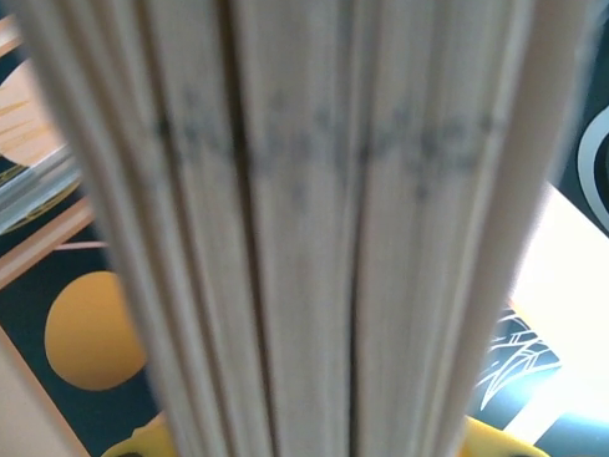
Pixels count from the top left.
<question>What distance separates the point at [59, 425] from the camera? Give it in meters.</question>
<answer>0.71 meters</answer>
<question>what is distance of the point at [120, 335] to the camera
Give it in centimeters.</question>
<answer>75 centimeters</answer>
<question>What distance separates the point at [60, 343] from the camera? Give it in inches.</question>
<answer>29 inches</answer>
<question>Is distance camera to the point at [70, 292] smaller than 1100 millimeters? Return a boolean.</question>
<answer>True</answer>
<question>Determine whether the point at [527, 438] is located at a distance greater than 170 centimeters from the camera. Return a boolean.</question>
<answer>False</answer>
